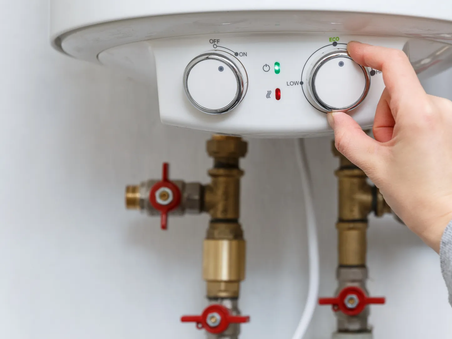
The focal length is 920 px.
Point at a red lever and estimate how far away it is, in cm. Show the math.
Pixel: (214, 319)
Edge pixels: (180, 319), (248, 319)
Apparent size = 248 − 180 = 68 px
Physical size ≈ 5.7 cm
Depth = focal length × physical size / apparent size = 920 × 5.7 / 68 = 77.1 cm
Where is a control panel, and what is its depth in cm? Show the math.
Pixel: (265, 82)
Edge pixels: (158, 82), (381, 82)
Apparent size = 381 − 158 = 223 px
Physical size ≈ 14.8 cm
Depth = focal length × physical size / apparent size = 920 × 14.8 / 223 = 61.1 cm
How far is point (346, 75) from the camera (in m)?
0.601
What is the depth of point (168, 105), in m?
0.621
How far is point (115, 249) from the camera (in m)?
0.827
